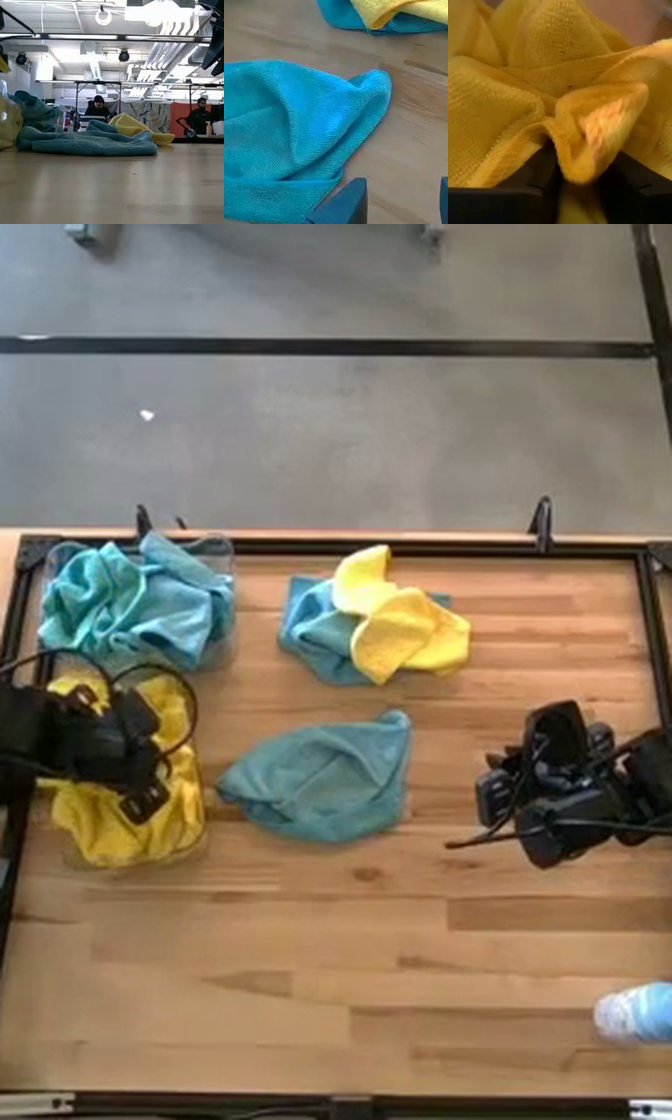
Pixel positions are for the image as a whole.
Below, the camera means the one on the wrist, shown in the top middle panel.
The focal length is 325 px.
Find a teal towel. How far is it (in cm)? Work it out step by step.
Location: (267, 135)
Edges: (255, 221), (270, 60)
Apparent span = sqrt((270 - 255)**2 + (221 - 60)**2) = 162 px
Real span ~ 15.0 cm
Distance from the camera = focal length * real span / apparent span = 325 * 15.0 / 162 = 30.1 cm
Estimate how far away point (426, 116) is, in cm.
28.4
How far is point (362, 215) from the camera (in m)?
0.09
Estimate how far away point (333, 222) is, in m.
0.07
